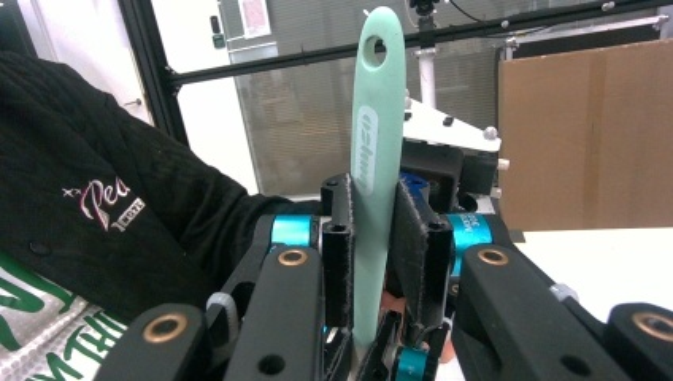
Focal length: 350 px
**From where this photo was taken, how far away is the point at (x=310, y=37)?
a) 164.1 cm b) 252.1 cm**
b) 252.1 cm

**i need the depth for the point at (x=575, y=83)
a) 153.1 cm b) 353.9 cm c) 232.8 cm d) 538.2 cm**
a) 153.1 cm

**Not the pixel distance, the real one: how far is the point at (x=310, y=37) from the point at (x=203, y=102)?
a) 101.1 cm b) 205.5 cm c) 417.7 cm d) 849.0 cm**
a) 101.1 cm

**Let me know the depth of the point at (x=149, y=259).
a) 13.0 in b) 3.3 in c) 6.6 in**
a) 13.0 in

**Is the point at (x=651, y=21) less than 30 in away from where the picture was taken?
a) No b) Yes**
a) No

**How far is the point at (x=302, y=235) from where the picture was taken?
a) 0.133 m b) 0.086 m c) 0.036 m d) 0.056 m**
b) 0.086 m

